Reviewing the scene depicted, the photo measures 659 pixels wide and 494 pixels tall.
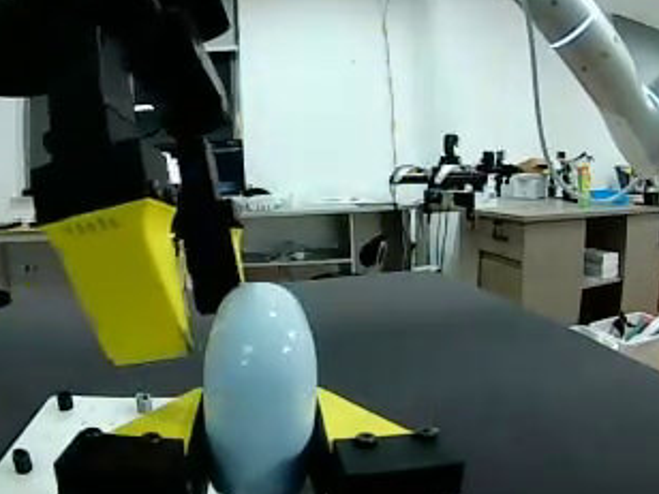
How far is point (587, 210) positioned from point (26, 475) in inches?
81.78

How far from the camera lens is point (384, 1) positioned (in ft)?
9.430

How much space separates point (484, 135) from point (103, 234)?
3161mm

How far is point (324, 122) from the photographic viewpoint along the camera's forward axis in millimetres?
2901

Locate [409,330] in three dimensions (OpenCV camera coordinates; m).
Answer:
(0.086, 0.087, 0.465)

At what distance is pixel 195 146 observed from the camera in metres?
0.182

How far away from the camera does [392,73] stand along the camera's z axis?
293.8cm

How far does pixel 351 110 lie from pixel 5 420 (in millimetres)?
2900

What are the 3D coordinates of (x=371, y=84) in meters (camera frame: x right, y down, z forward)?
(0.307, -1.094, 2.923)

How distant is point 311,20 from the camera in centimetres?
281.9

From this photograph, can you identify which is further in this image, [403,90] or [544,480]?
[403,90]

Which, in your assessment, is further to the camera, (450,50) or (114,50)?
(450,50)

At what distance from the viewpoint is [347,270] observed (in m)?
2.661

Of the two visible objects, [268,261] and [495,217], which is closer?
[495,217]

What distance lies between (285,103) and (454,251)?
1.449 metres

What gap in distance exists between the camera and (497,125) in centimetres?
294.1

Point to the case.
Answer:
(257, 394)

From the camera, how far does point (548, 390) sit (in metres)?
0.307
